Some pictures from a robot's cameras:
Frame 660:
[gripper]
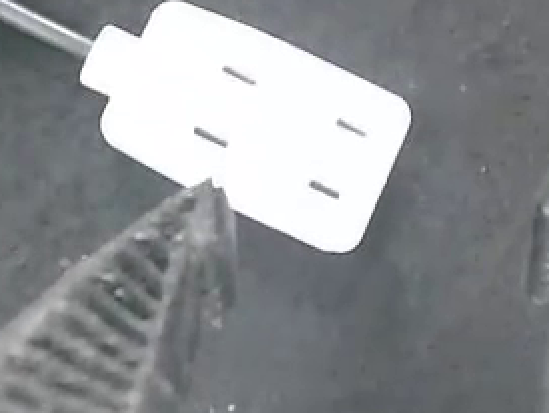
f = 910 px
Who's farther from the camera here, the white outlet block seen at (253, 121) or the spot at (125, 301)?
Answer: the white outlet block seen at (253, 121)
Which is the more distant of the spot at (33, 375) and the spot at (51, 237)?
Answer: the spot at (51, 237)
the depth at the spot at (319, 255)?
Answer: approx. 177 millimetres
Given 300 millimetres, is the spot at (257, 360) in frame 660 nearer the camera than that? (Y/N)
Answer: Y
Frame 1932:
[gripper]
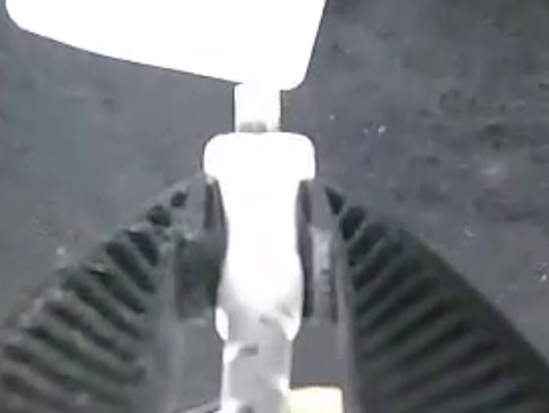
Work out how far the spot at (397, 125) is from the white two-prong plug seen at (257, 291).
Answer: approx. 65 millimetres
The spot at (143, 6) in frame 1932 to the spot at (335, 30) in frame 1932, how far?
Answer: approx. 39 millimetres
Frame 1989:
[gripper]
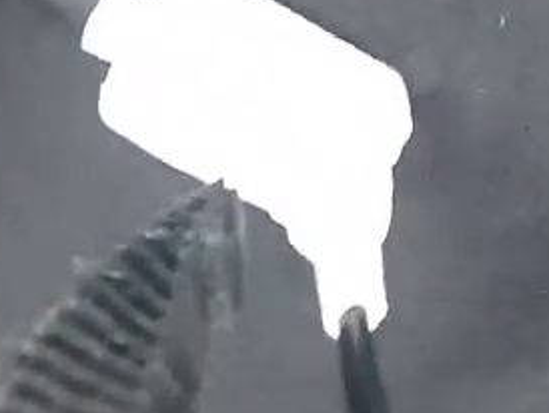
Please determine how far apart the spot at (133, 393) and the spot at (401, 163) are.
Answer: approx. 96 millimetres
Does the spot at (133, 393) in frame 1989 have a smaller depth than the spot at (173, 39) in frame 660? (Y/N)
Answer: Y
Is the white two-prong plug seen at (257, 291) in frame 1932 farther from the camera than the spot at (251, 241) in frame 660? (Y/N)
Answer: N
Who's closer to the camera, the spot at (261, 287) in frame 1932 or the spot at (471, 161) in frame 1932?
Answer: the spot at (261, 287) in frame 1932
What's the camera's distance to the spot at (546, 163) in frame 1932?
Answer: approx. 182 millimetres
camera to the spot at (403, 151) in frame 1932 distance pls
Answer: approx. 183 millimetres
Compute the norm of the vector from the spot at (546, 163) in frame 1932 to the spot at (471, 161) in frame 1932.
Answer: approx. 15 millimetres
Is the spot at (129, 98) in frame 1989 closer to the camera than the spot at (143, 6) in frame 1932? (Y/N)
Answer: N
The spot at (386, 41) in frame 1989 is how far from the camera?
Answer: approx. 165 millimetres
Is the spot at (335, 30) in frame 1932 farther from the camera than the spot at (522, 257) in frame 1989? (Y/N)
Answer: N
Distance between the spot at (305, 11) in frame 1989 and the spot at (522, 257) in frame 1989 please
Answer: approx. 69 millimetres
